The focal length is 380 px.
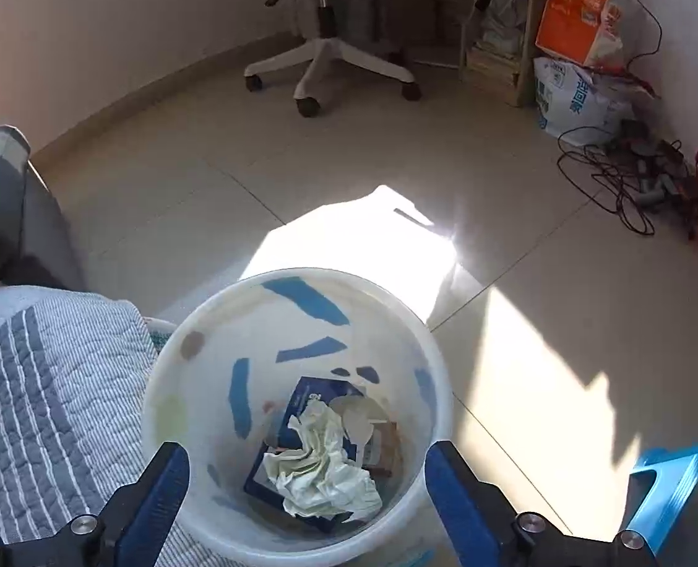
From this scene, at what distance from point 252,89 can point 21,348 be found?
1.282 meters

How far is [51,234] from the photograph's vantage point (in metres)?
0.656

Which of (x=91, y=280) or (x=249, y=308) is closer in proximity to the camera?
(x=249, y=308)

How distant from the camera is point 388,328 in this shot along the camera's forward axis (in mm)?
278

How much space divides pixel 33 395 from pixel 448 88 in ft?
4.738

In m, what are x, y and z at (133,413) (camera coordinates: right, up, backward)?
(-0.184, -0.106, -0.274)

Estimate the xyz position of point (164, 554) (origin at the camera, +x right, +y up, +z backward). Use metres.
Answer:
(-0.127, -0.187, -0.194)

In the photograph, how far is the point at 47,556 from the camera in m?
0.044

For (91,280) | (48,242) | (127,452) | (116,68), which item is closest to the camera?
(127,452)

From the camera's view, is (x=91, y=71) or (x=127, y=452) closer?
(x=127, y=452)

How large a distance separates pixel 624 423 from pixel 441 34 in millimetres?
1764

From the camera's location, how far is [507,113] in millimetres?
1137

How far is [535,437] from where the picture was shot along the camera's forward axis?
0.520 m

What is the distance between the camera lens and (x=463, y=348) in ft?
2.042

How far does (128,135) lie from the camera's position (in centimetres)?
121.1

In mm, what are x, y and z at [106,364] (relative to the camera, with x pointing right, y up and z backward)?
(-228, -69, -301)

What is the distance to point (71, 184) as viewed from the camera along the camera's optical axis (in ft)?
3.483

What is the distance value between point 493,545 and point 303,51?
1.441 m

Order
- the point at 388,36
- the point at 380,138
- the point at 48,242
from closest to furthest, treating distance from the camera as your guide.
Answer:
the point at 48,242 < the point at 380,138 < the point at 388,36

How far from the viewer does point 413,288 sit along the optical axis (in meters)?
0.703

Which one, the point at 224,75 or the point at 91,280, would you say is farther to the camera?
the point at 224,75

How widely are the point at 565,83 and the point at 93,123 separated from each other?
172.8 centimetres

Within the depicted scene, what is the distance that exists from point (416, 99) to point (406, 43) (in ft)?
1.905
